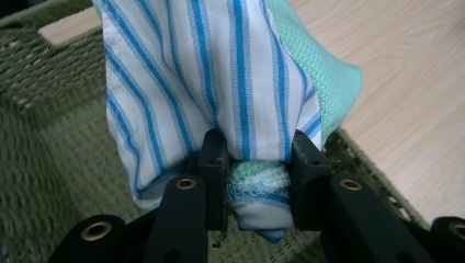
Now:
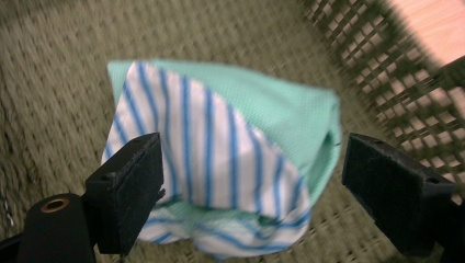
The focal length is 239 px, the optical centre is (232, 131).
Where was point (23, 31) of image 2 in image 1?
[61, 126]
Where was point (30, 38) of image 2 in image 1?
[66, 130]
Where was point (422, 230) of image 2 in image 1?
on the gripper
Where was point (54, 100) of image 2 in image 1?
[86, 168]
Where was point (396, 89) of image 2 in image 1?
hidden
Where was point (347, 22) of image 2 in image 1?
hidden
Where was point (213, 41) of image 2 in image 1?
hidden
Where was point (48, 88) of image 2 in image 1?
[81, 161]
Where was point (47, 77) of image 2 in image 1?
[80, 154]
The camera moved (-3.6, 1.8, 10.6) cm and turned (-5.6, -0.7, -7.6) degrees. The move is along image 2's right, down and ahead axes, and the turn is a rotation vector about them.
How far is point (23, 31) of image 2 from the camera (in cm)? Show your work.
Match in image 1: (61, 126)
Lens distortion: small
Without the rotation = (61, 126) rotated by (5.6, 0.7, 7.6) degrees = (67, 80)
Shift in y = 80 - 31 = 49 px
Pixels from centre = 80 - 131 = -51 px
Depth = (focal length * move down - pixels from centre * move ahead) / shift = (239 * 1.8 - (-51) * 10.6) / 49 = (430.2 - (-540.6)) / 49 = 970.8 / 49 = 19.8 cm
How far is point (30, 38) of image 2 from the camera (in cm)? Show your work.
Match in image 1: (66, 130)
Lens distortion: small
Without the rotation = (66, 130) rotated by (5.6, 0.7, 7.6) degrees = (72, 85)
Shift in y = 85 - 38 = 47 px
Pixels from centre = 85 - 131 = -46 px
Depth = (focal length * move down - pixels from centre * move ahead) / shift = (239 * 1.8 - (-46) * 10.6) / 47 = (430.2 - (-487.6)) / 47 = 917.8 / 47 = 19.5 cm
